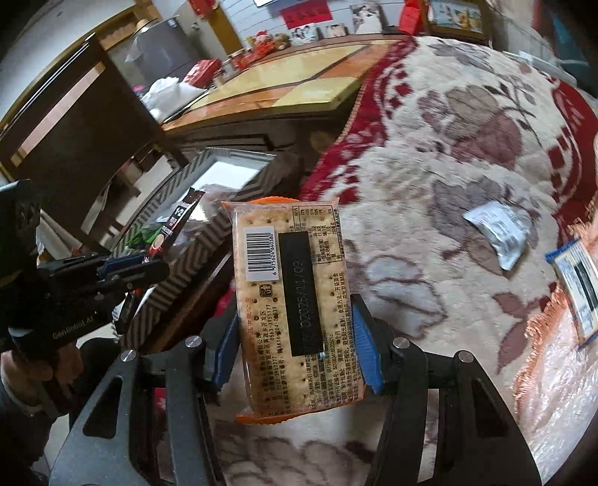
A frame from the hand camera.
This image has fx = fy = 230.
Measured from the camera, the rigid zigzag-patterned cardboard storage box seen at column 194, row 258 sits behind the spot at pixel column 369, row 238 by 3.4 centimeters.
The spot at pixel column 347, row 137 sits 35.7 centimeters from the camera.
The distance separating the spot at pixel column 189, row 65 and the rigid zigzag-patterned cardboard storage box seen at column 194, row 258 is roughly 298.9 centimeters.
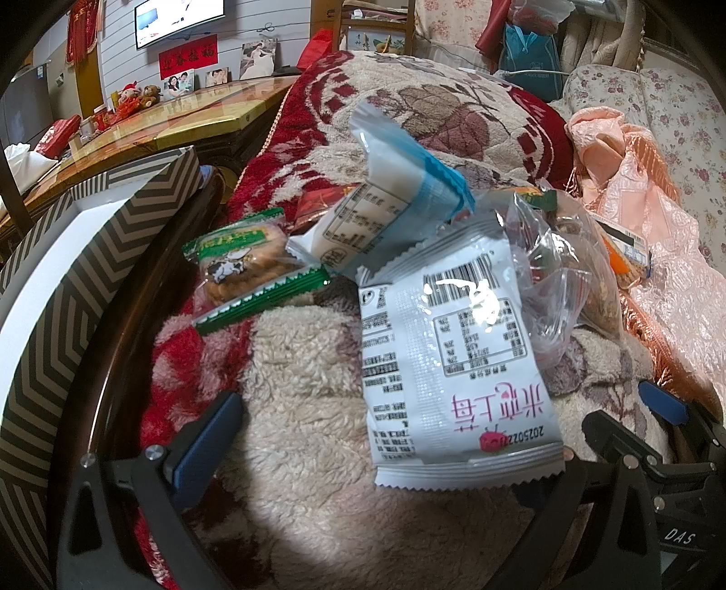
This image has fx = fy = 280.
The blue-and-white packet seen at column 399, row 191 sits 7.5 centimeters from the camera.
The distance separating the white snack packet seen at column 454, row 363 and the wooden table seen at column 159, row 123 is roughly 71.8 centimeters.
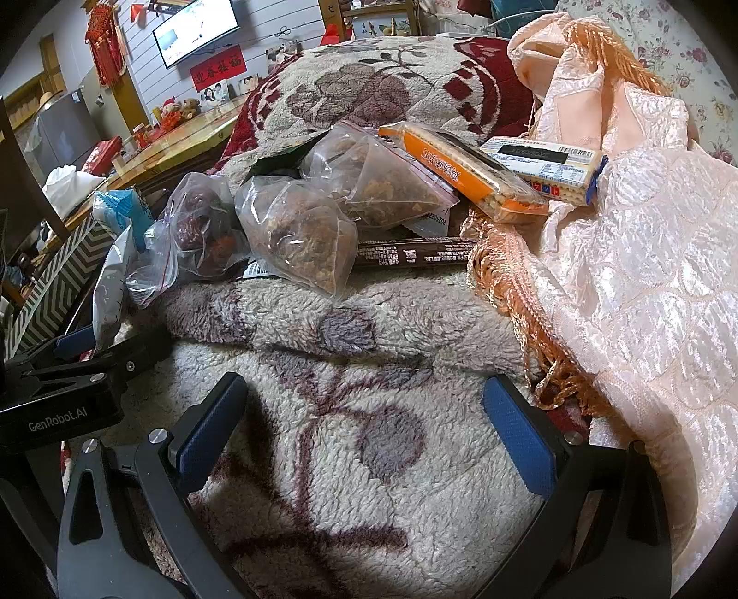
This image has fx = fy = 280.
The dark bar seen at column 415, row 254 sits 13.3 centimeters from the camera.
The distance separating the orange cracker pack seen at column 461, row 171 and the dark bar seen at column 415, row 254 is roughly 6.1 centimeters.
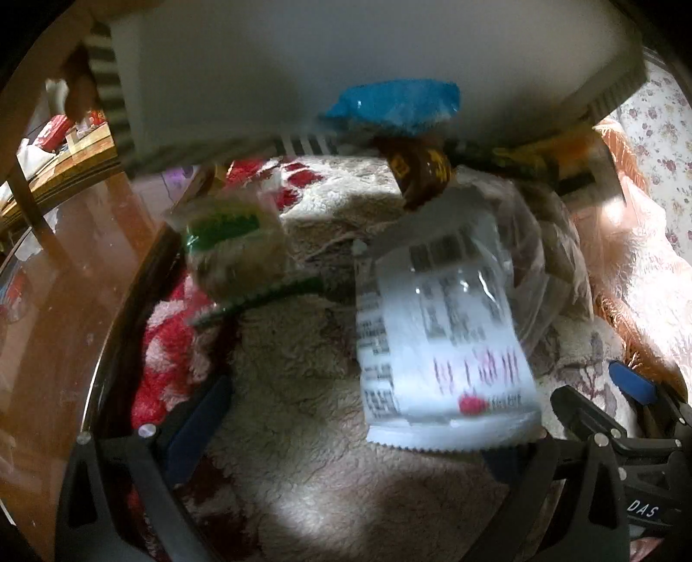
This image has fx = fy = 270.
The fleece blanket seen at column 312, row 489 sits 7.9 centimeters from the camera.
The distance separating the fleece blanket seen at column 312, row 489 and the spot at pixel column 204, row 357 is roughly 7.3 centimeters.
